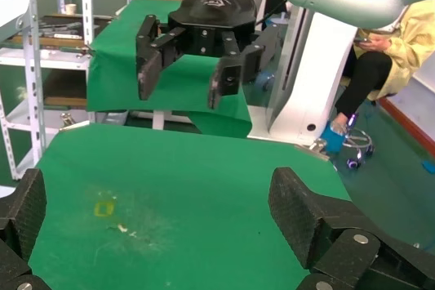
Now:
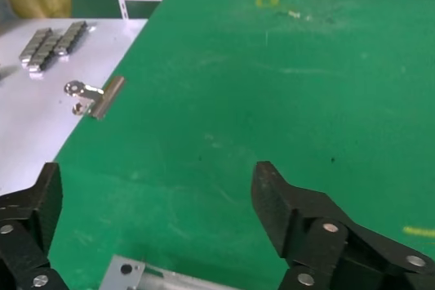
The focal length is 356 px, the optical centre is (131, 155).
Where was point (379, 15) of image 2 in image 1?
[184, 238]
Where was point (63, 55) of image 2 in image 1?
out of view
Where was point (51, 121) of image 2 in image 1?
out of view
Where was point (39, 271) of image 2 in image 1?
on the gripper
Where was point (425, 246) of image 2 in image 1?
out of view
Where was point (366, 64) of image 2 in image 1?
out of view
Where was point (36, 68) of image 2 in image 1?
out of view
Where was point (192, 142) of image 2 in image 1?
out of view
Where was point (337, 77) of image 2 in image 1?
out of view
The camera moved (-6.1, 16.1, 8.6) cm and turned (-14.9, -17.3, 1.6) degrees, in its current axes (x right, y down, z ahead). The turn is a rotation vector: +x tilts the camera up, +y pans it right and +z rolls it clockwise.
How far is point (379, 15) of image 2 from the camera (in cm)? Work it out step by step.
Match in image 1: (184, 238)
Lens distortion: small
Corrected for the turn = (184, 238) rotated by (14.9, 17.3, -1.6) degrees = (301, 143)
Disparity in y = 143 - 15 = 128 px
Pixels from centre = 143 - 155 = -12 px
Depth = (focal length × move down - pixels from centre × move ahead) / disparity = (356 × 16.1 - (-12) × 8.6) / 128 = (5731.6 - (-103.2)) / 128 = 5834.8 / 128 = 45.6 cm
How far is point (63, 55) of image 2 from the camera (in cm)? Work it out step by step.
Match in image 1: out of view, so can't triangulate
Depth by eye ≈ 76.2 cm
